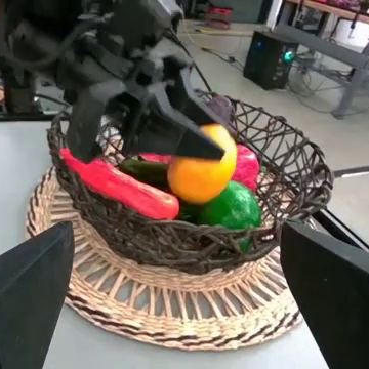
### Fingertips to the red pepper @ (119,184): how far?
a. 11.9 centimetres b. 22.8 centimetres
b

